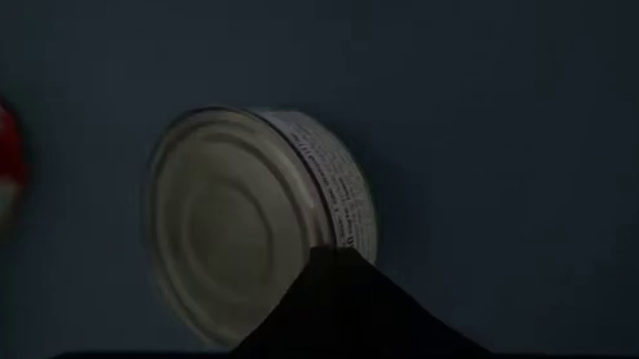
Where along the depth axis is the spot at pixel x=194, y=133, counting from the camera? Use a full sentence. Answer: The distance from the camera to the spot at pixel x=194, y=133 comes out to 12.4 cm.
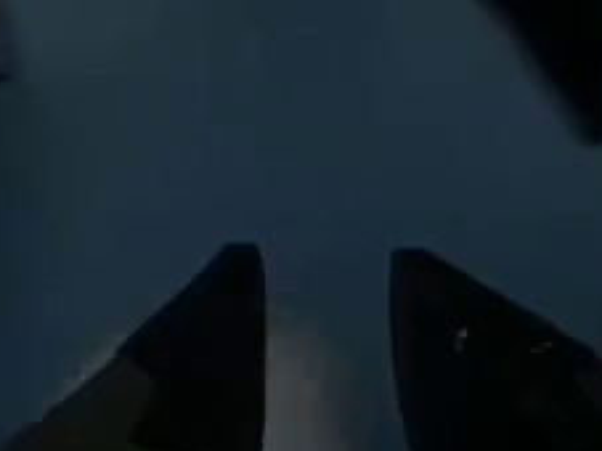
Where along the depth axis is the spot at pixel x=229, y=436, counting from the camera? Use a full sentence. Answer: The distance from the camera to the spot at pixel x=229, y=436 comes out to 7.2 cm.
